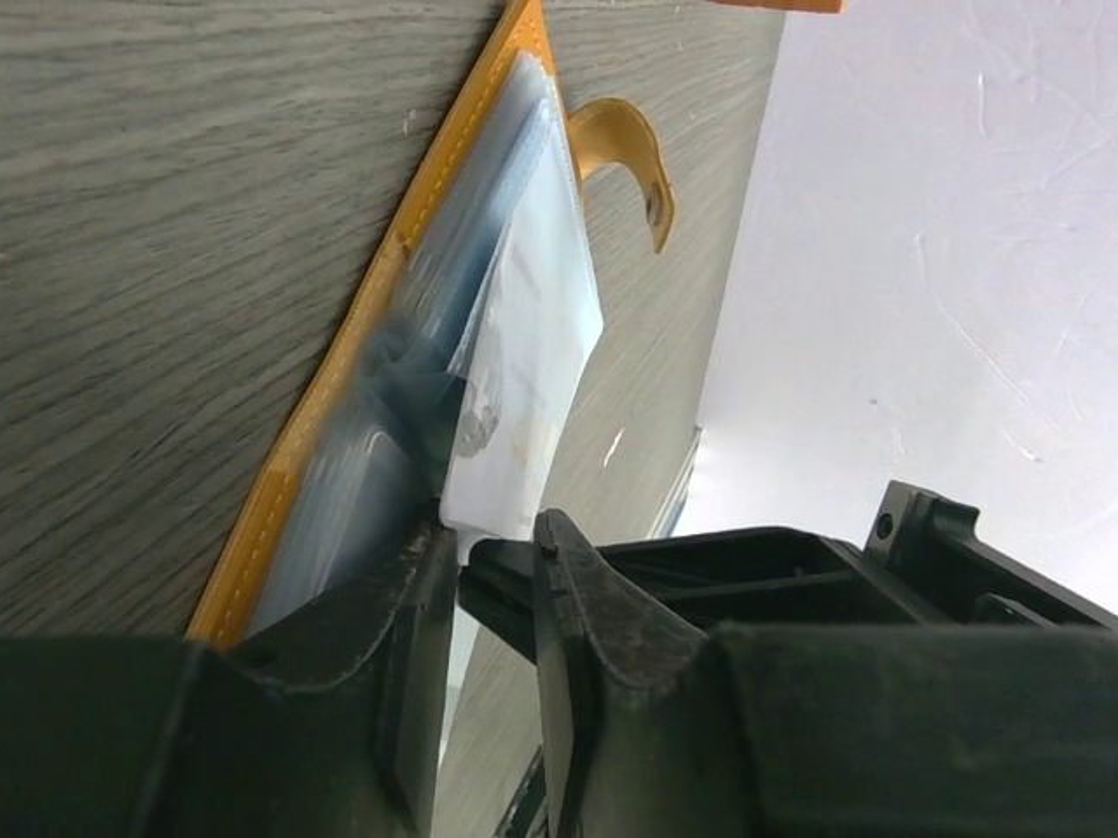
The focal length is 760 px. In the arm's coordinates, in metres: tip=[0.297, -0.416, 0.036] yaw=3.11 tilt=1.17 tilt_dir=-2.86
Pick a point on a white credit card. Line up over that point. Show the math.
White credit card: pixel (526, 350)
Going straight down, the gripper lands at: (397, 488)
Offset right in the image ~ 0.043 m
Offset up in the image ~ 0.013 m
Image right, in the arm's axes = (cos(yaw), sin(yaw)) = (cos(3.11), sin(3.11)) = (-1.000, 0.032)
Image up, in the arm's axes = (-sin(yaw), cos(yaw)) = (-0.032, -1.000)
Move = offset right * image right + offset up * image up = 0.043 * (-1.000, 0.032) + 0.013 * (-0.032, -1.000) = (-0.043, -0.012) m
New position = tip + move = (0.297, -0.416) + (-0.043, -0.012) = (0.254, -0.428) m
Distance to move = sqrt((-0.043)**2 + (-0.012)**2) = 0.045 m
Lined up before the move (within 0.02 m)? 0.045 >= 0.02, so no
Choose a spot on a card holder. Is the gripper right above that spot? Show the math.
Card holder: pixel (283, 507)
Going straight down, the gripper lands at: (397, 488)
Offset right in the image ~ -0.036 m
Offset up in the image ~ 0.022 m (measured in the arm's xy plane; from this camera angle, the point appears below the landing spot)
Image right, in the arm's axes = (cos(yaw), sin(yaw)) = (cos(3.11), sin(3.11)) = (-1.000, 0.032)
Image up, in the arm's axes = (-sin(yaw), cos(yaw)) = (-0.032, -1.000)
Move = offset right * image right + offset up * image up = -0.036 * (-1.000, 0.032) + 0.022 * (-0.032, -1.000) = (0.035, -0.023) m
New position = tip + move = (0.297, -0.416) + (0.035, -0.023) = (0.332, -0.439) m
Distance to move = sqrt(0.035**2 + (-0.023)**2) = 0.042 m
Lined up (within 0.02 m)? 0.042 >= 0.02, so no
